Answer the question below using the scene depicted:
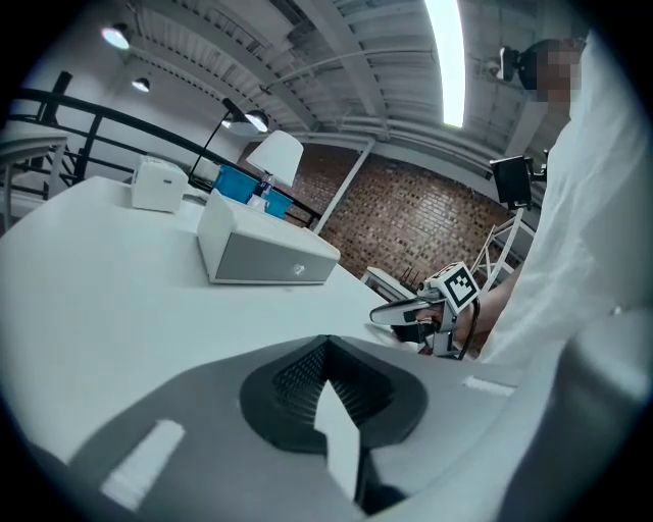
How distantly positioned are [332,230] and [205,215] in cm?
232.5

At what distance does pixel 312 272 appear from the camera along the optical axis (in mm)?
295

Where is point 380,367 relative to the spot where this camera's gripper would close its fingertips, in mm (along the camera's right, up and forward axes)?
(18, 1, -46)

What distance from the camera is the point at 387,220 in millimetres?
2071

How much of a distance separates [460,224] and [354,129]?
2.290 m

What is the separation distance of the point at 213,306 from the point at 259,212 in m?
0.217

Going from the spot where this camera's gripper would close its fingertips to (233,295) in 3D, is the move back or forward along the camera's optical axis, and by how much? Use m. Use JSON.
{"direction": "forward", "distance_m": 0.054}

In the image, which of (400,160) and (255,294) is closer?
(255,294)

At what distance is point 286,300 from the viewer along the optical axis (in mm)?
218

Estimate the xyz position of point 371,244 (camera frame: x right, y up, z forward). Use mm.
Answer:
(644, 228, 2138)

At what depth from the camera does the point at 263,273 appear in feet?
0.675

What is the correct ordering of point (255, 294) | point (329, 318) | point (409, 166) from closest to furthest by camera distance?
point (255, 294) < point (329, 318) < point (409, 166)

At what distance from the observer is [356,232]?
2.269 metres

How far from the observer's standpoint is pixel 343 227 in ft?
7.830

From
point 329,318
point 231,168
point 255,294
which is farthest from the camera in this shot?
point 231,168

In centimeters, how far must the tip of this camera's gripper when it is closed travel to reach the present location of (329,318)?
13.1

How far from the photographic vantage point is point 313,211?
2330mm

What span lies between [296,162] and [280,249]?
54.4 cm

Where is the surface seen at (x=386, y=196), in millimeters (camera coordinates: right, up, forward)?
(886, 955, 2115)

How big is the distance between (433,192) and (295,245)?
2.385 m

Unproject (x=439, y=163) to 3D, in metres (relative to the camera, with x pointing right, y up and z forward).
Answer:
(1.660, 1.429, 1.753)

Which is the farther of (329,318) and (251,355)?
(329,318)

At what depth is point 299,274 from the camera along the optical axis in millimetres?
267

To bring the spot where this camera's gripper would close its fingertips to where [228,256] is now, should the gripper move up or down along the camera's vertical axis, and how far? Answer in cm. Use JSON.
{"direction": "up", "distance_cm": 5.7}

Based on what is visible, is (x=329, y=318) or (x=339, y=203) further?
(x=339, y=203)

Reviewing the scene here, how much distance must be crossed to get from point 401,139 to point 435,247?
1757mm

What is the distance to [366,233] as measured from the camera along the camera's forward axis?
7.196ft
